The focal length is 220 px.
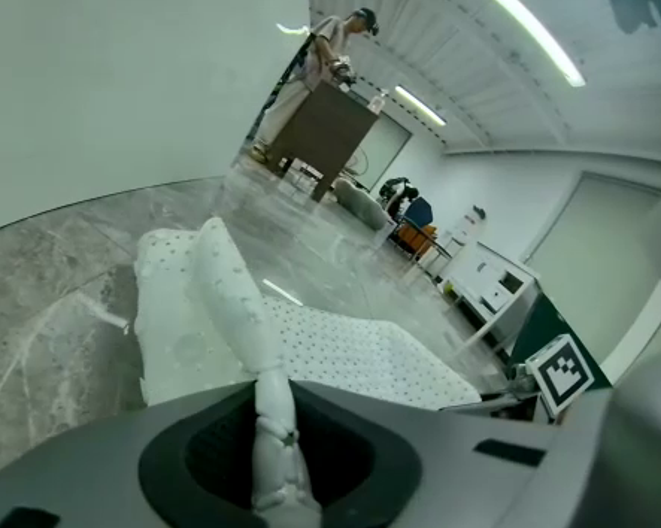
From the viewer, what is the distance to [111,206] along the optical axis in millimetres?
213

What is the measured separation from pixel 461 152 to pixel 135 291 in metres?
6.63

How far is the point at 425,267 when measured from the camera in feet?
12.13

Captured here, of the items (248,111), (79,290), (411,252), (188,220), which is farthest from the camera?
(411,252)

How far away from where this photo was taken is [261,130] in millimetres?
1617

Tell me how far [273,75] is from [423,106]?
4795mm

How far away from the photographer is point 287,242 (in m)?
0.54

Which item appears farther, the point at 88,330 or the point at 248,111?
the point at 248,111

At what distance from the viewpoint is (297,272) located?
0.44m

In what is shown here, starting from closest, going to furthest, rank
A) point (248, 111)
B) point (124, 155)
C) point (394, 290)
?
point (124, 155) < point (248, 111) < point (394, 290)

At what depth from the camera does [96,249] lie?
6.07 inches

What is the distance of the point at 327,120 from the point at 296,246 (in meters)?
1.28

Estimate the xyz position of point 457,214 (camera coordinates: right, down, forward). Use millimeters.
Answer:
(2440, -946, 4228)

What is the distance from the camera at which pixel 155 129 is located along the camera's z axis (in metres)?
0.25

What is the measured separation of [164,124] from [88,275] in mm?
278

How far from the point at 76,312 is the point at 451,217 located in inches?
198.28

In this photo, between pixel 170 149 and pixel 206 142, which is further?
pixel 206 142

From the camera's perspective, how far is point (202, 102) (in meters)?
0.32

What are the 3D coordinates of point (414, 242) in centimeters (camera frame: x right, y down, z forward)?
(146.7, -37.9, 401.1)

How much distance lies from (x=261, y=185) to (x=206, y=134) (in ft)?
1.64

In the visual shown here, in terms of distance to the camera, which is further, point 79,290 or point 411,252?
point 411,252

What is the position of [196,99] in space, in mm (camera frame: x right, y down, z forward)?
(-217, -300, 301)

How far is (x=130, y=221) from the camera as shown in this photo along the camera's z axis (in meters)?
0.22
